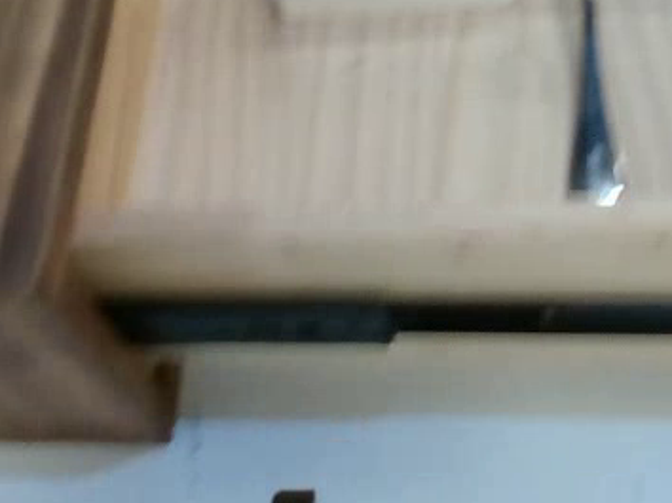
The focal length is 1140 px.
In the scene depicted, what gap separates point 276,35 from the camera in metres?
0.535

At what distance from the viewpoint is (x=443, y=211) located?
360 millimetres

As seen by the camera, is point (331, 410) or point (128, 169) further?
point (128, 169)

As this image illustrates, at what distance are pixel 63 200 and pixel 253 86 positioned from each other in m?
0.167

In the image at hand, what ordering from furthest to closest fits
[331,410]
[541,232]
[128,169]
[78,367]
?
[128,169] > [331,410] > [78,367] > [541,232]

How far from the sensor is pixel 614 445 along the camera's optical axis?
42.8 cm

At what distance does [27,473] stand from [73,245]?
13.4 centimetres

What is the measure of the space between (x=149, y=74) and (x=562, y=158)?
19.4 cm

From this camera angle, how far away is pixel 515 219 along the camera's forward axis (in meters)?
0.355

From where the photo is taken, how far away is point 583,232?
35.1 cm

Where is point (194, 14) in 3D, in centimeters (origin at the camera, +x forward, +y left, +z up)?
(55.0, 6.6, 11.1)

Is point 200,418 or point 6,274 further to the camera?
point 200,418

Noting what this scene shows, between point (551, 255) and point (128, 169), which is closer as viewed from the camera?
point (551, 255)

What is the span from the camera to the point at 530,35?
0.509m

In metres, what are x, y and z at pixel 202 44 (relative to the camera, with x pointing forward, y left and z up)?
(0.540, 0.062, 0.095)

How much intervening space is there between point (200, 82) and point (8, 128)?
0.507 feet

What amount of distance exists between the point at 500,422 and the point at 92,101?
0.193 meters

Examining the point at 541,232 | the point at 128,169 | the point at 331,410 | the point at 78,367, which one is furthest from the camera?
the point at 128,169

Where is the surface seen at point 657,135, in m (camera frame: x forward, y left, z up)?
(0.473, -0.132, 0.047)

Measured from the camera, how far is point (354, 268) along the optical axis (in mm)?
374

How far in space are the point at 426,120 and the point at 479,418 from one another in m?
0.134

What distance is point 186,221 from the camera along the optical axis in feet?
1.216

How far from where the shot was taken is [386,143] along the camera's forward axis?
1.626 ft
